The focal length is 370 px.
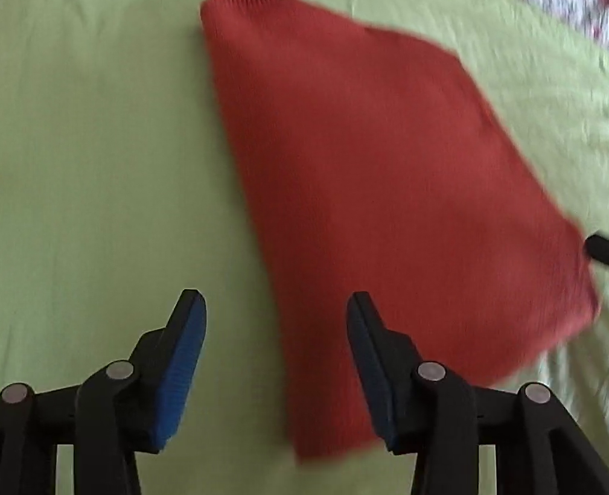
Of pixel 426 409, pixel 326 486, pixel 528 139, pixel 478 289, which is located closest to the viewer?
pixel 426 409

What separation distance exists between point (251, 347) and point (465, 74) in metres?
0.285

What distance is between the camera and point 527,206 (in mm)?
234

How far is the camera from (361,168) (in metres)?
0.189

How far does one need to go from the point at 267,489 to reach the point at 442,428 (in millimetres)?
113

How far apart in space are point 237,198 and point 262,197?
0.079ft

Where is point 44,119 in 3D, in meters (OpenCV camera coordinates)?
(-0.170, -0.080, 0.192)

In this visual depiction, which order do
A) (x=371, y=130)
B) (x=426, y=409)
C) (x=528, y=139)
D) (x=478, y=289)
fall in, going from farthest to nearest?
(x=528, y=139) → (x=371, y=130) → (x=478, y=289) → (x=426, y=409)

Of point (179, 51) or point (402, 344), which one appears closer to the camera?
point (402, 344)

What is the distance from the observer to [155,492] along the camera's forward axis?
0.411ft

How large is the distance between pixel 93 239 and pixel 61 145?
0.238 ft

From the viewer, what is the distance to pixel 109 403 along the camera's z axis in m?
0.066

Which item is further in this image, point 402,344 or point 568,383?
point 568,383

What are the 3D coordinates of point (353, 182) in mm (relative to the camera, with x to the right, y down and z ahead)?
(24, -32, 182)

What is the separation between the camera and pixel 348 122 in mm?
206

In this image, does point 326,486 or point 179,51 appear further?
point 179,51

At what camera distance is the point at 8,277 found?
0.145 meters

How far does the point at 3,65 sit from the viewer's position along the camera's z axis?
0.199m

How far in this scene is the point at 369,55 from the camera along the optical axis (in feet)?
0.855

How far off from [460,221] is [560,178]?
222 millimetres

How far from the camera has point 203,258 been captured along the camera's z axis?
186 millimetres

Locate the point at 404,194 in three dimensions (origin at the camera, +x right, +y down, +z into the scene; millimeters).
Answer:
(53, -27, 191)

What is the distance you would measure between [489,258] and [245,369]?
0.465 ft
